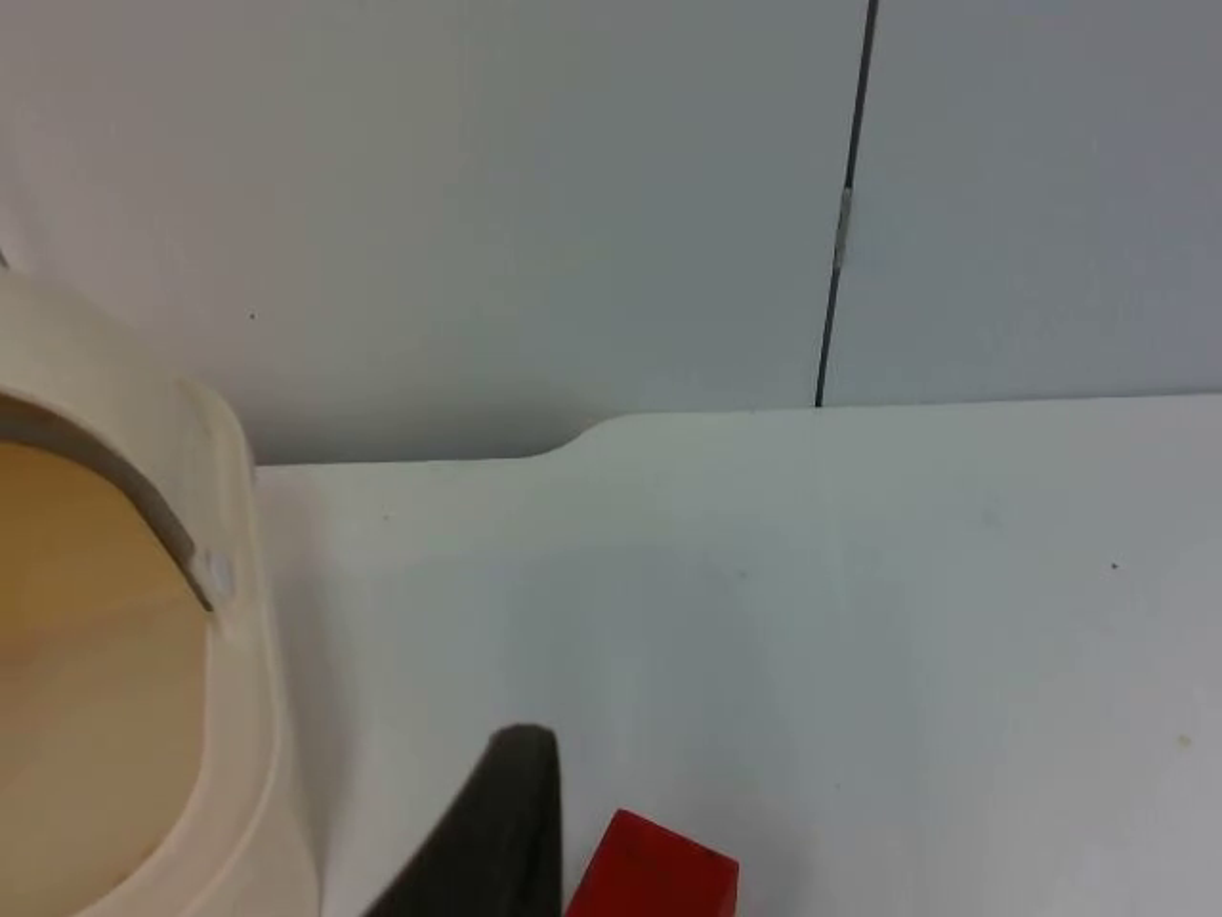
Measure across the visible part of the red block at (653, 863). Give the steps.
True size: about 5.4 cm
Edges: (589, 863), (737, 863)
Size in the image = 737 - 589 = 148 px
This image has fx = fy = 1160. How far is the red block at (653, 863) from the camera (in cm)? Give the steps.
Depth = focal length * true size / size in the image = 1160 * 5.4 / 148 = 42.3 cm
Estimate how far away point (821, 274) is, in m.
0.561
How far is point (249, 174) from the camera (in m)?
0.518
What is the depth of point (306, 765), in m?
0.512
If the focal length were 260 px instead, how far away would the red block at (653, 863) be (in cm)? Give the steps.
Depth = focal length * true size / size in the image = 260 * 5.4 / 148 = 9.5 cm
